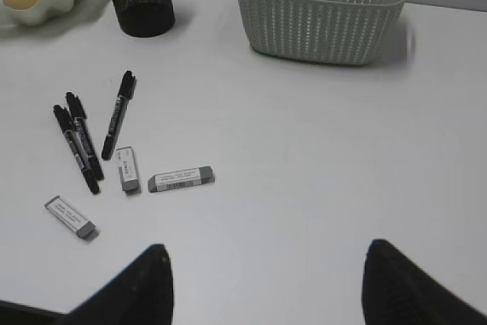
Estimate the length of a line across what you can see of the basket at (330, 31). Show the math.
Actual span ≈ 17.3 cm
Edges: (246, 32), (388, 32)
Span in pixels = 388 − 246 = 142 px
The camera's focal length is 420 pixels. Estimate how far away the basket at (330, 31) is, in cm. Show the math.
Distance = focal length × actual span / span in pixels = 420 × 17.3 / 142 = 51.2 cm
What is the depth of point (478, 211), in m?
0.405
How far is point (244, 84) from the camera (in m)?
0.509
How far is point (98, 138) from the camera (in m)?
0.449
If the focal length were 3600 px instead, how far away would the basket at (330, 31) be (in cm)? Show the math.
Distance = focal length × actual span / span in pixels = 3600 × 17.3 / 142 = 438.6 cm
